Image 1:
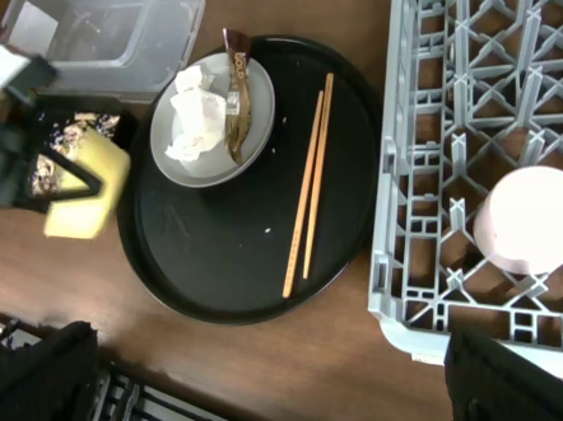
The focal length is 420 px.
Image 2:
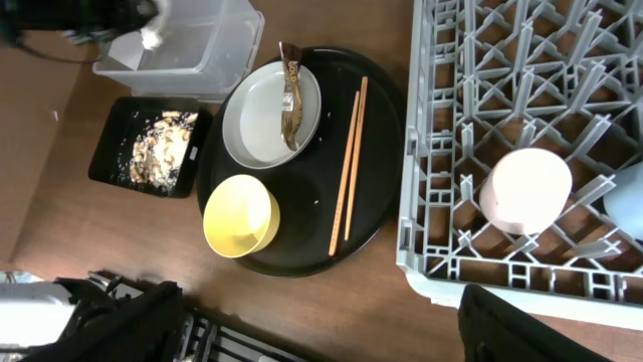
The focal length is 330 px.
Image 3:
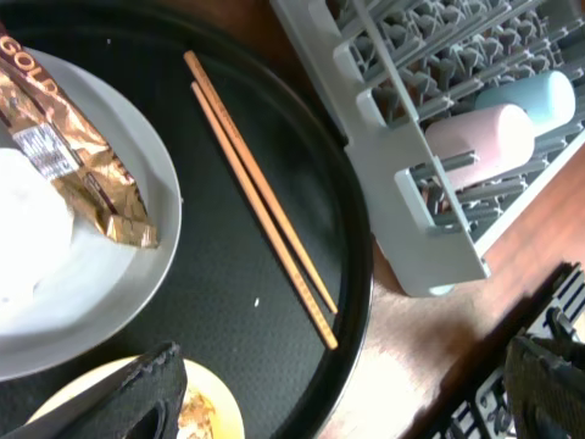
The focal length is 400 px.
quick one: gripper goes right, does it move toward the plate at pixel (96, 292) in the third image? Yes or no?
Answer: No.
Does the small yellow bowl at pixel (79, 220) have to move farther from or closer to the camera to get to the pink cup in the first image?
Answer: Closer.
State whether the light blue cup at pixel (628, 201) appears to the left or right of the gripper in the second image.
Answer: Right.
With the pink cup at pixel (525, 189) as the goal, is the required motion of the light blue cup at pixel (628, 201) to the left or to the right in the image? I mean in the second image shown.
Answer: Left.
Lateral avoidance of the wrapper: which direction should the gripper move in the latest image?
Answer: Right.
